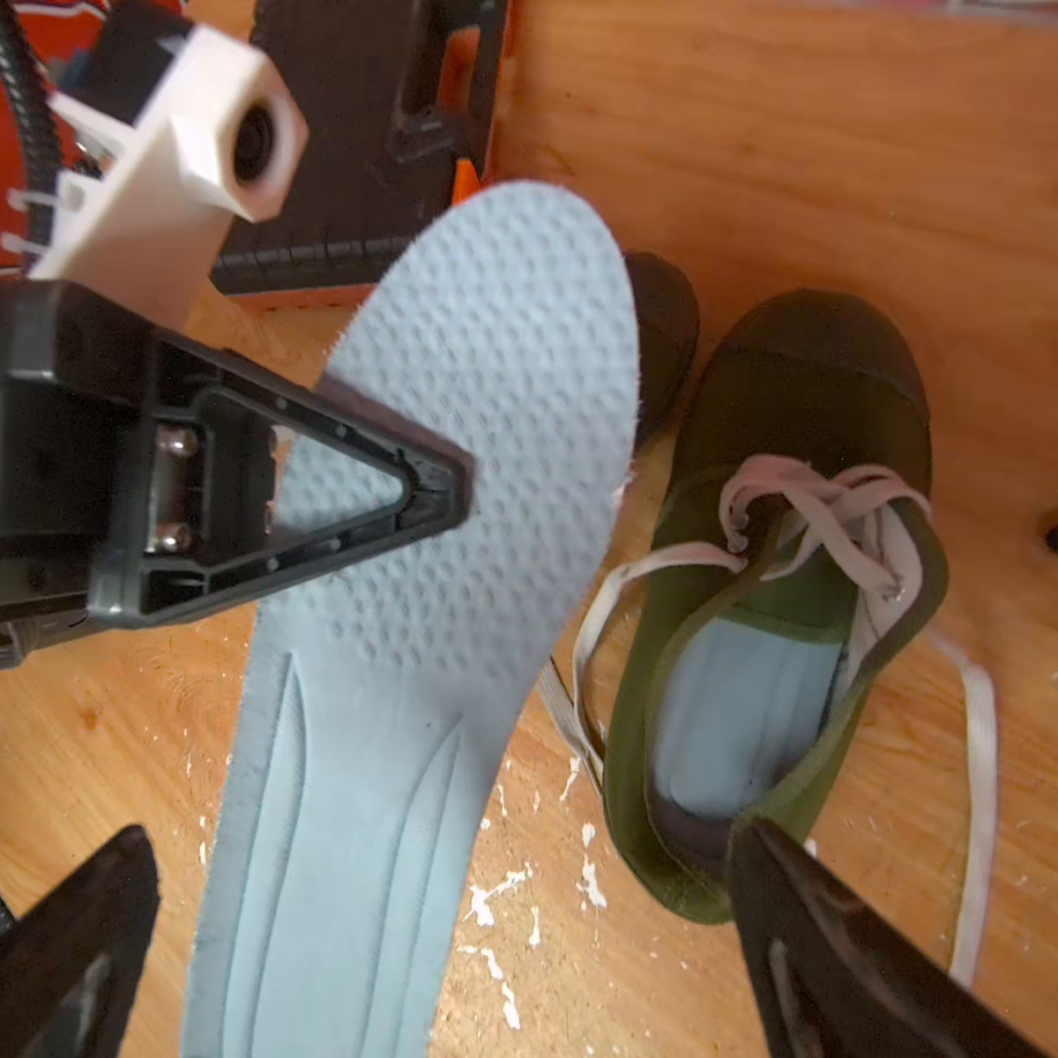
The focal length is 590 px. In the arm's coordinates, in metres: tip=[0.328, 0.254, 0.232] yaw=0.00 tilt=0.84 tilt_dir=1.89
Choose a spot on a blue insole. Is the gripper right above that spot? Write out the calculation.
Blue insole: at (416, 659)
Where the gripper would land: (594, 773)
Error right in the image ≈ -0.025 m
Error up in the image ≈ 0.034 m
Image right, in the arm's axes = (cos(yaw), sin(yaw)) = (cos(0.00), sin(0.00)) = (1.000, 0.000)
Image up, in the arm's axes = (-sin(yaw), cos(yaw)) = (0.000, 1.000)
Move = error right × image right + error up × image up = -0.025 × (1.000, 0.000) + 0.034 × (0.000, 1.000) = (-0.025, 0.034) m
Goal = tip + move = (0.328, 0.254) + (-0.025, 0.034) = (0.303, 0.288) m
Distance to move = √((-0.025)² + 0.034²) = 0.042 m
Lined up (within 0.02 m)? 0.042 ≥ 0.02, so no
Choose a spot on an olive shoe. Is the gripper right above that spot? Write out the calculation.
Olive shoe: at (811, 384)
Where the gripper would land: (594, 773)
Error right in the image ≈ 0.109 m
Error up in the image ≈ 0.154 m
Image right, in the arm's axes = (cos(yaw), sin(yaw)) = (cos(0.00), sin(0.00)) = (1.000, 0.000)
Image up, in the arm's axes = (-sin(yaw), cos(yaw)) = (0.000, 1.000)
Move = error right × image right + error up × image up = 0.109 × (1.000, 0.000) + 0.154 × (0.000, 1.000) = (0.109, 0.154) m
Goal = tip + move = (0.328, 0.254) + (0.109, 0.154) = (0.437, 0.408) m
Distance to move = √(0.109² + 0.154²) = 0.189 m
Lined up (within 0.02 m)? 0.189 ≥ 0.02, so no
